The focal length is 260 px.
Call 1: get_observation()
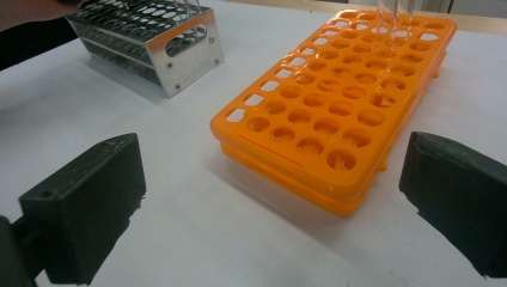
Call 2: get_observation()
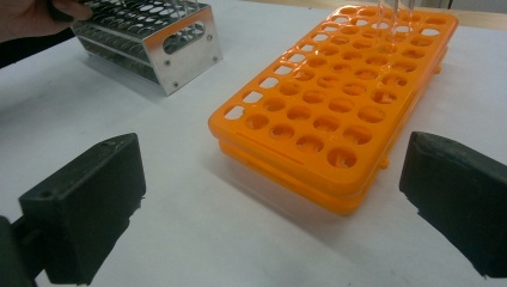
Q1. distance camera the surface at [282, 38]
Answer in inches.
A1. 15.1

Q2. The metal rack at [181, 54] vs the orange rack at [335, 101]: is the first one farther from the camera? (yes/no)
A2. yes

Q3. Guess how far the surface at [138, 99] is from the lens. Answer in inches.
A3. 13.0

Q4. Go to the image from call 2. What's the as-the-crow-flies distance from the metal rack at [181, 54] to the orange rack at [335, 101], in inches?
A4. 8.1

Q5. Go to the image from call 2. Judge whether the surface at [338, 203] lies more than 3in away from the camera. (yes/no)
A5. yes

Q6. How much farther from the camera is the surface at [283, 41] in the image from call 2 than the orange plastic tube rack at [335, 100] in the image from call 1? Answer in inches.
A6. 7.0

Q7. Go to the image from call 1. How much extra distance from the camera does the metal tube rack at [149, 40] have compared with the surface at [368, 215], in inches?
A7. 3.7

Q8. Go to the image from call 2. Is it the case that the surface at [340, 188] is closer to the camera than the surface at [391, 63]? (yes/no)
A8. yes

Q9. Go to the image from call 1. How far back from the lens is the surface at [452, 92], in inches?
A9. 10.3

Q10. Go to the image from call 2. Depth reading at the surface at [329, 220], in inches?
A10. 7.2

